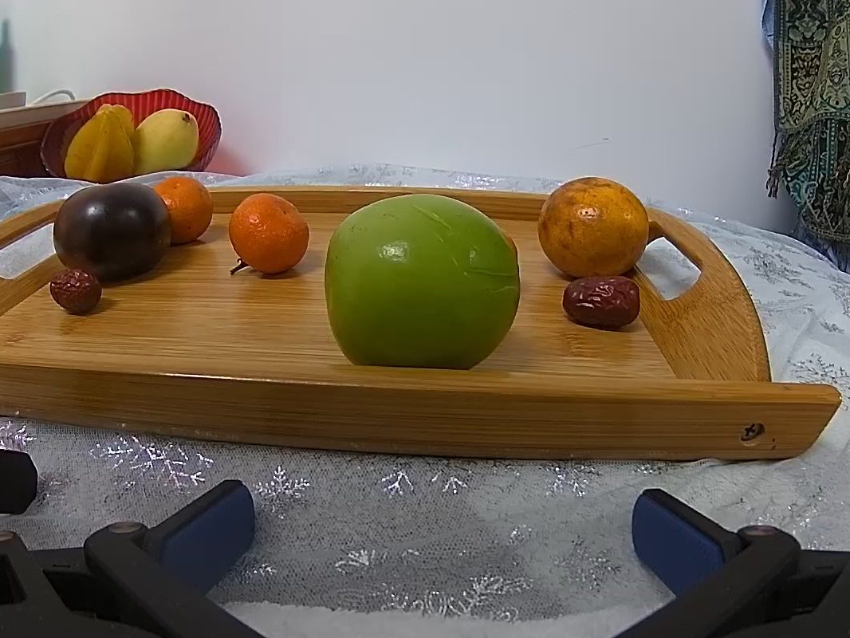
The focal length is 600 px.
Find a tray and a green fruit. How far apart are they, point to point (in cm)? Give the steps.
Tray: at (320, 394), depth ≈ 15.4 cm
Green fruit: at (422, 282), depth ≈ 15.4 cm
Difference across the image ≈ 4.0 cm
Depth difference = 15.4 - 15.4 = 0.0 cm
Distance = sqrt(difference across the image^2 + depth difference^2) = sqrt(4.0^2 + 0.0^2) = 4.0 cm
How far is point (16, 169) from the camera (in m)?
0.51
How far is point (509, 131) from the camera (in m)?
0.69
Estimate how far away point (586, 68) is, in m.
0.65
